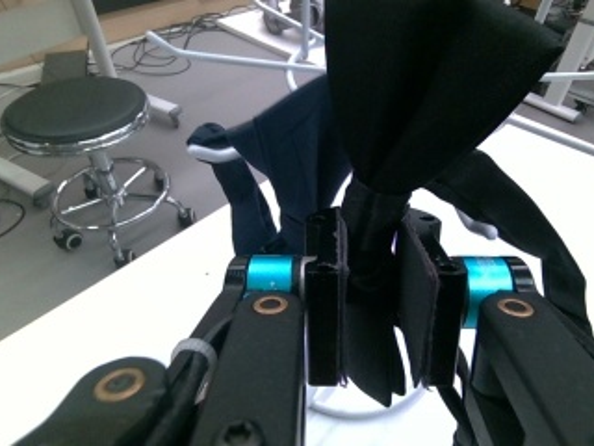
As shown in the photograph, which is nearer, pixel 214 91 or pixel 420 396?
pixel 420 396

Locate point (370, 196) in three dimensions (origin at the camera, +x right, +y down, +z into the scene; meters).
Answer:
(0.016, -0.006, 0.085)

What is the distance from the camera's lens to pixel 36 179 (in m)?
1.342

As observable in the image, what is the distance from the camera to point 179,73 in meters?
2.028

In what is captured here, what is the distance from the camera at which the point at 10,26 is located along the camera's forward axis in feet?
4.665

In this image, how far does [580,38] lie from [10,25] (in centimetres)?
211.2

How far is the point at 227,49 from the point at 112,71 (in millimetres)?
741

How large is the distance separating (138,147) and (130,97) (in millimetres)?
603

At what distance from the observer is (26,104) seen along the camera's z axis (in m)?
0.989

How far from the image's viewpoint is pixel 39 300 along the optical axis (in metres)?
1.105

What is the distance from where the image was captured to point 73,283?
44.76 inches

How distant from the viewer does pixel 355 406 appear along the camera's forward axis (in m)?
0.271

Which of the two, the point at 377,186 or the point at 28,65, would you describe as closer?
the point at 377,186

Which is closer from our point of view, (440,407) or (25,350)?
(440,407)

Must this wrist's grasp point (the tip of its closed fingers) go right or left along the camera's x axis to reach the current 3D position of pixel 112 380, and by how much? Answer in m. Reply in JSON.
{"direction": "left", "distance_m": 0.045}

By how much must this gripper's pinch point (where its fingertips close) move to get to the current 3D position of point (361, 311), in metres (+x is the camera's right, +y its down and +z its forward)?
(-0.004, 0.014, -0.016)

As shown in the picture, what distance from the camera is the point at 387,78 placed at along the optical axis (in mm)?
68

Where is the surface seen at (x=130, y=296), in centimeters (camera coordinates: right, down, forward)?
(-14.4, 6.4, 36.4)

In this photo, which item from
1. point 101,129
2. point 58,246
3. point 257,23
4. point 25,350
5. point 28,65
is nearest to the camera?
point 25,350

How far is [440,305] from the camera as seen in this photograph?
77 millimetres

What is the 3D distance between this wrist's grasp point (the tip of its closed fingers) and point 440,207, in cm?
32.5

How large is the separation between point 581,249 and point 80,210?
1309 mm

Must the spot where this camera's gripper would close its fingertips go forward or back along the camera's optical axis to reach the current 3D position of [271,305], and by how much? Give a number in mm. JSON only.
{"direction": "back", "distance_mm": 40}

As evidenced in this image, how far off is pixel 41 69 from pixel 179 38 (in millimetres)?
703

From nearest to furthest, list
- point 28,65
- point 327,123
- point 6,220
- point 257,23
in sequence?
1. point 327,123
2. point 6,220
3. point 28,65
4. point 257,23

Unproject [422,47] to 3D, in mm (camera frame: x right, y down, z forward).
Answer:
(20, -28, 63)

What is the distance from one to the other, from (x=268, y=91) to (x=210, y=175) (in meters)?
0.637
